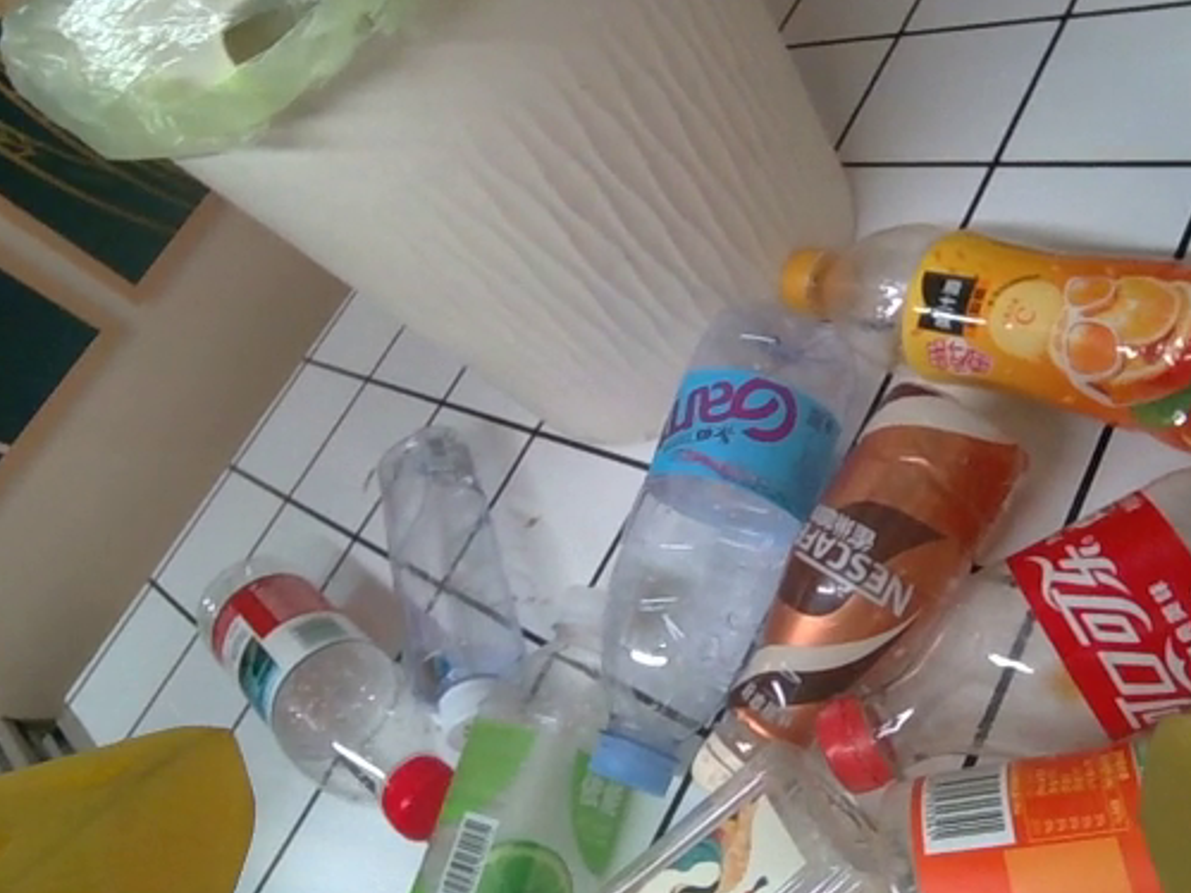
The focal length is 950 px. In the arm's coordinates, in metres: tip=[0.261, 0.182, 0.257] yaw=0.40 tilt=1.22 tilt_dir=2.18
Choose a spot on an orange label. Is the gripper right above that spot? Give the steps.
Orange label: pixel (1037, 877)
Spot straight below the gripper: below the image
Error right in the image ≈ -0.008 m
Error up in the image ≈ 0.032 m
Image right, in the arm's axes = (cos(yaw), sin(yaw)) = (cos(0.40), sin(0.40)) = (0.921, 0.389)
Image up, in the arm's axes = (-sin(yaw), cos(yaw)) = (-0.389, 0.921)
Move = error right × image right + error up × image up = -0.008 × (0.921, 0.389) + 0.032 × (-0.389, 0.921) = (-0.020, 0.026) m
Goal = tip + move = (0.261, 0.182) + (-0.020, 0.026) = (0.241, 0.208) m
Distance to move = √((-0.020)² + 0.026²) = 0.033 m
Lined up (within 0.02 m)? 0.033 ≥ 0.02, so no
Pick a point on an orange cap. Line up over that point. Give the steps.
Orange cap: pixel (803, 275)
Spot straight below the gripper: below the image
Error right in the image ≈ -0.047 m
Error up in the image ≈ 0.290 m
Image right, in the arm's axes = (cos(yaw), sin(yaw)) = (cos(0.40), sin(0.40)) = (0.921, 0.389)
Image up, in the arm's axes = (-sin(yaw), cos(yaw)) = (-0.389, 0.921)
Move = error right × image right + error up × image up = -0.047 × (0.921, 0.389) + 0.290 × (-0.389, 0.921) = (-0.156, 0.249) m
Goal = tip + move = (0.261, 0.182) + (-0.156, 0.249) = (0.105, 0.431) m
Distance to move = √((-0.156)² + 0.249²) = 0.294 m
Lined up before the move (within 0.02 m)? 0.294 ≥ 0.02, so no
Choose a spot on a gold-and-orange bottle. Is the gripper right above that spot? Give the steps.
Gold-and-orange bottle: pixel (1175, 352)
Spot straight below the gripper: below the image
Error right in the image ≈ 0.073 m
Error up in the image ≈ 0.173 m
Image right, in the arm's axes = (cos(yaw), sin(yaw)) = (cos(0.40), sin(0.40)) = (0.921, 0.389)
Image up, in the arm's axes = (-sin(yaw), cos(yaw)) = (-0.389, 0.921)
Move = error right × image right + error up × image up = 0.073 × (0.921, 0.389) + 0.173 × (-0.389, 0.921) = (0.000, 0.188) m
Goal = tip + move = (0.261, 0.182) + (0.000, 0.188) = (0.261, 0.370) m
Distance to move = √(0.000² + 0.188²) = 0.188 m
Lined up (within 0.02 m)? 0.188 ≥ 0.02, so no
